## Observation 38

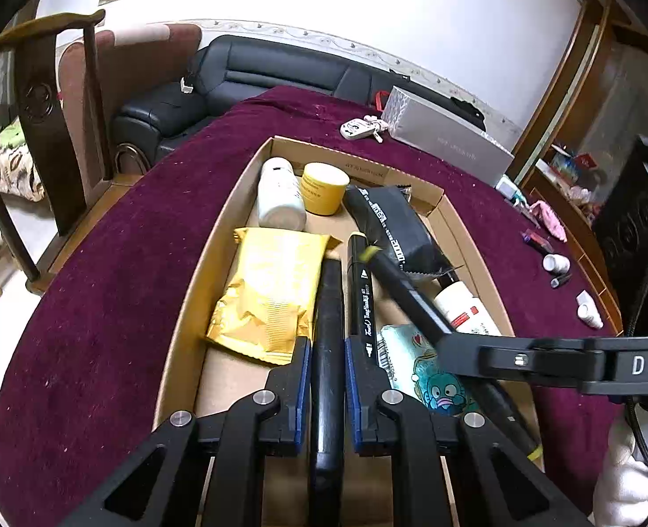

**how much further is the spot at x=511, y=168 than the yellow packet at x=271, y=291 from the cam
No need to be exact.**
Relative to the camera, the spot at x=511, y=168 is deeper than the yellow packet at x=271, y=291 by 128 centimeters.

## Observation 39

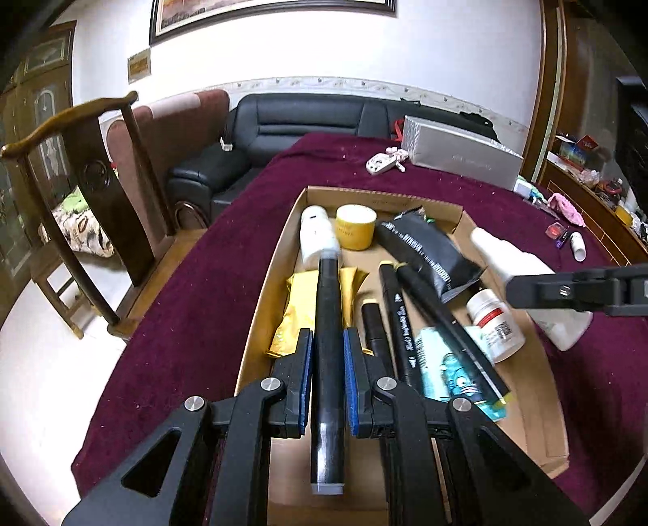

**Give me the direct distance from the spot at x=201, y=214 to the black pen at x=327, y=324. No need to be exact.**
distance from the spot at x=201, y=214 to the black pen at x=327, y=324 is roughly 120 centimeters

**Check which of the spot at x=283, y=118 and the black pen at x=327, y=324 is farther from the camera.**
Ranking the spot at x=283, y=118 and the black pen at x=327, y=324 by depth, the farther comes out as the spot at x=283, y=118.

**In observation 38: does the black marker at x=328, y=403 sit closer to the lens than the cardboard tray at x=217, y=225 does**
Yes.

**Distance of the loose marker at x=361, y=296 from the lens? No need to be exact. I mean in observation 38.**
The camera depth at the loose marker at x=361, y=296 is 15 centimeters.

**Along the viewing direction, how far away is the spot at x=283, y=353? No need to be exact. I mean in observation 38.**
The camera depth at the spot at x=283, y=353 is 12 centimeters.

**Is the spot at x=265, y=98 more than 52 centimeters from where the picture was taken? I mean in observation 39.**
Yes.

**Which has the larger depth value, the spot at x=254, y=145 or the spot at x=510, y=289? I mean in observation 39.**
Between the spot at x=254, y=145 and the spot at x=510, y=289, the greater distance from the camera belongs to the spot at x=254, y=145.

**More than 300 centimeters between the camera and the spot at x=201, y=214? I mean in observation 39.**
No.

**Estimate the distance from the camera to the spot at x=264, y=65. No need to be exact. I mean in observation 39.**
In camera coordinates, the spot at x=264, y=65 has a depth of 118 centimeters.

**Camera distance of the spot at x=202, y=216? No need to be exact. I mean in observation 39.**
The z-distance from the camera to the spot at x=202, y=216 is 110 centimeters.

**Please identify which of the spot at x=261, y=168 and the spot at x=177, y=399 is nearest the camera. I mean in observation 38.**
Depth-wise, of the spot at x=261, y=168 and the spot at x=177, y=399, the nearer is the spot at x=177, y=399.

